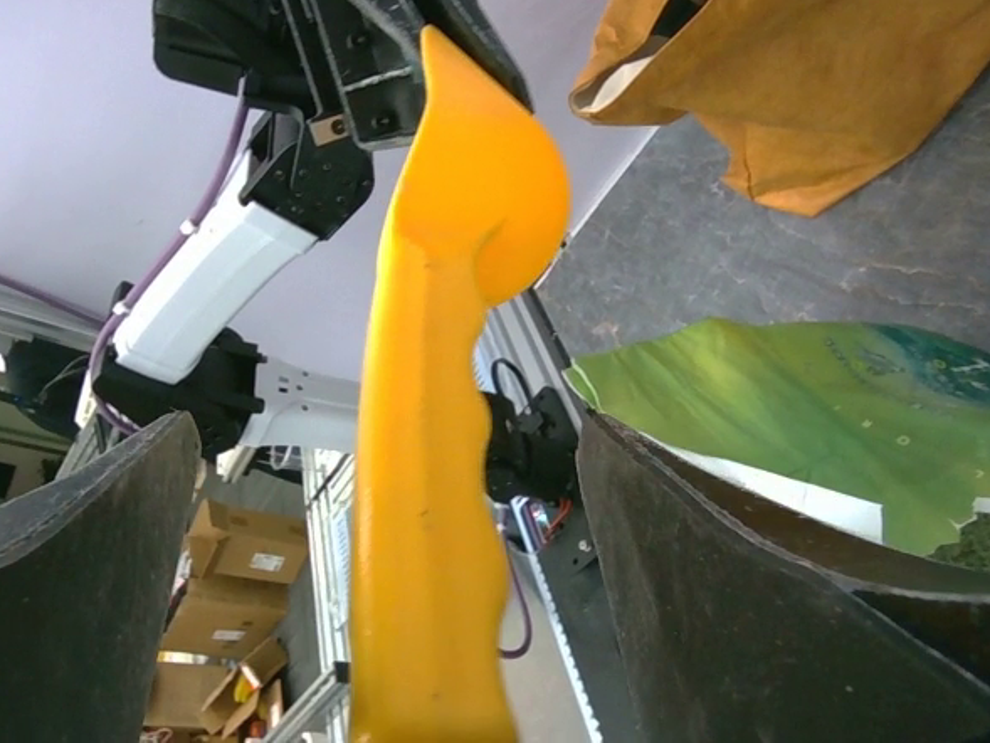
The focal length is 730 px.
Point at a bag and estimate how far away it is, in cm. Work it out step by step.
Position in the image: (816, 41)
Endpoints: (580, 75), (977, 75)
Apparent size = 977 - 580 = 397 px
Physical size ≈ 26.7 cm
Distance = focal length * physical size / apparent size = 730 * 26.7 / 397 = 49.1 cm
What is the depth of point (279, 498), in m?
3.340
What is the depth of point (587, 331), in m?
0.776
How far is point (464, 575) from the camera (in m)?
0.102
